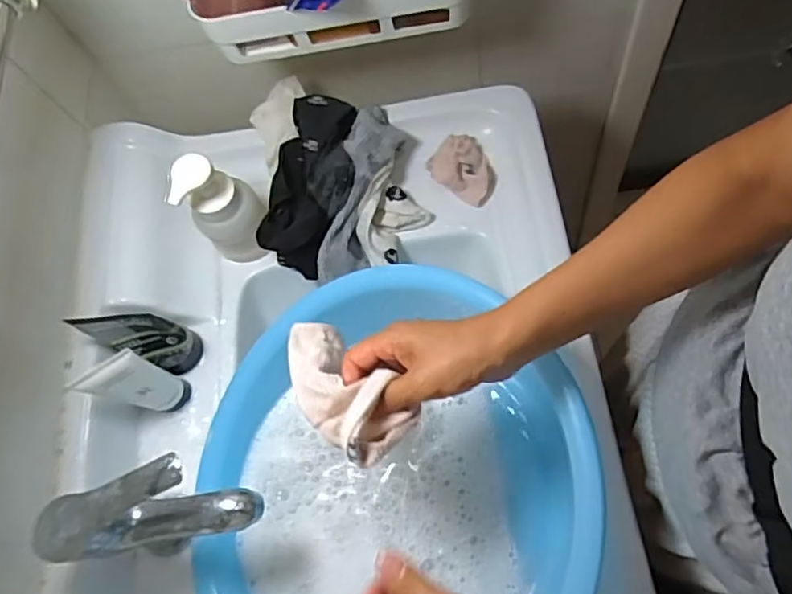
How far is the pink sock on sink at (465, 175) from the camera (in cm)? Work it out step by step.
Edge pixels: (438, 147), (494, 190)
Physical size ~ 7.8 cm
Size in pixels = sqrt((494 - 438)**2 + (190 - 147)**2) = 71 px
Focal length ~ 610 px
Distance from the camera = focal length * physical size / size in pixels = 610 * 7.8 / 71 = 67.0 cm
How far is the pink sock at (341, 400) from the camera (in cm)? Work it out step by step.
Edge pixels: (290, 328), (401, 439)
Physical size ~ 11.4 cm
Size in pixels = sqrt((401 - 290)**2 + (439 - 328)**2) = 157 px
Distance from the camera = focal length * physical size / size in pixels = 610 * 11.4 / 157 = 44.3 cm
